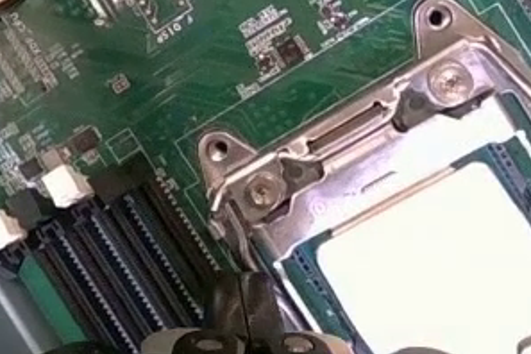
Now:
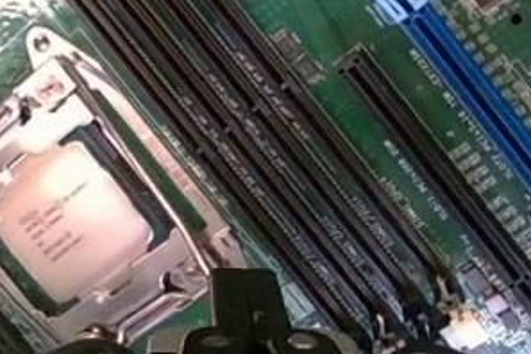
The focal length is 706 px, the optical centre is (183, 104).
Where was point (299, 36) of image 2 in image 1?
out of view
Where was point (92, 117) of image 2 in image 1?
[512, 130]
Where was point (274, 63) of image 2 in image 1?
out of view
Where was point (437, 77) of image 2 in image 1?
out of view
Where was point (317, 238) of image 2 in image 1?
out of view
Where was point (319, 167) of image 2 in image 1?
out of view
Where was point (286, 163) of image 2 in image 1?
out of view
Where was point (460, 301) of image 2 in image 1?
out of view
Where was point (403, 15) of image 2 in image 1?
out of view
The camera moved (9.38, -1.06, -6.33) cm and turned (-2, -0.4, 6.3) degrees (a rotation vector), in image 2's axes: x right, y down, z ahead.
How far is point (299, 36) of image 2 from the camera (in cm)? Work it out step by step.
Match in image 1: out of view, so can't triangulate
Depth ≈ 19.4 cm
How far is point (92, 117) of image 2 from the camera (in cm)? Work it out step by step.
Match in image 1: (512, 130)
Lens distortion: small
Corrected for the turn = (512, 130) rotated by (2, 0.4, -6.3) degrees = (518, 69)
Shift in x = 518 − 92 = 426 px
Pixels from centre = 518 − 183 = 335 px
Depth = (focal length × move right − pixels from centre × move ahead) / shift = (706 × 9.38 − 335 × (-6.33)) / 426 = (6622.28 − (-2120.55)) / 426 = 8742.83 / 426 = 20.5 cm
